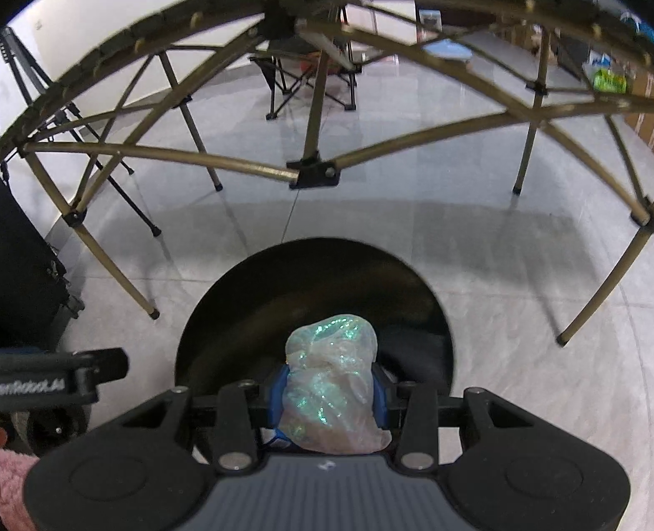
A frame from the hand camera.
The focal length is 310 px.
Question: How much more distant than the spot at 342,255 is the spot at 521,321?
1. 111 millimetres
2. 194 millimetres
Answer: 2

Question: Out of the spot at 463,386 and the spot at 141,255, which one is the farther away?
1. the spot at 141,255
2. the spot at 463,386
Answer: 1

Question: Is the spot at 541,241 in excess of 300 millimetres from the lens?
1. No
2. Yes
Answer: 2

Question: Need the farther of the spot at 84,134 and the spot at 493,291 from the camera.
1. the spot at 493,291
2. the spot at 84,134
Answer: 2

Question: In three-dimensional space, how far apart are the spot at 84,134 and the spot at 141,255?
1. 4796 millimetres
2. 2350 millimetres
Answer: 2

